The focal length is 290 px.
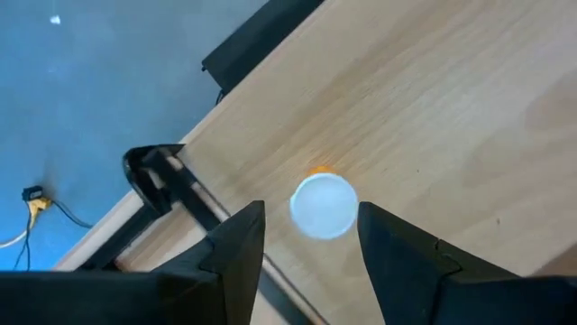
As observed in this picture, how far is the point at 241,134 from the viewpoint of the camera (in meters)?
0.18

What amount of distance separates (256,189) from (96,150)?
1017mm

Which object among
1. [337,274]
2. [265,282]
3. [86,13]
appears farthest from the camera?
[86,13]

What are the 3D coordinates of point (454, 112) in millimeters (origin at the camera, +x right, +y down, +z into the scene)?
(94, -30, 166)

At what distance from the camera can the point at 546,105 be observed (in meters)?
0.16

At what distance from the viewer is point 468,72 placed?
6.41 inches

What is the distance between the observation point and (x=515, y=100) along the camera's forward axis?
161mm

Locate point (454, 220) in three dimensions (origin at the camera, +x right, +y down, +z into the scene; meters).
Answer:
(0.097, 0.033, 0.171)

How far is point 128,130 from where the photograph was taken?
3.148ft

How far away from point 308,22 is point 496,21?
0.10 metres

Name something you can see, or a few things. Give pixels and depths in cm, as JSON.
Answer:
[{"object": "shelf", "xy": [433, 108], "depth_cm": 16.7}, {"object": "orange bottle", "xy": [322, 207], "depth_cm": 11.7}]

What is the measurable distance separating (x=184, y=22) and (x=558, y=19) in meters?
0.99

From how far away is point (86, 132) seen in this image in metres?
0.97

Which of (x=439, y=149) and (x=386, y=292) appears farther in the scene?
(x=439, y=149)

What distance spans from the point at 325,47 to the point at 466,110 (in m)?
0.09

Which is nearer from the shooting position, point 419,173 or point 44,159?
point 419,173

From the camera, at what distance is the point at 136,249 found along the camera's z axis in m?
0.35

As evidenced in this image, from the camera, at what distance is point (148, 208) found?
0.33 metres
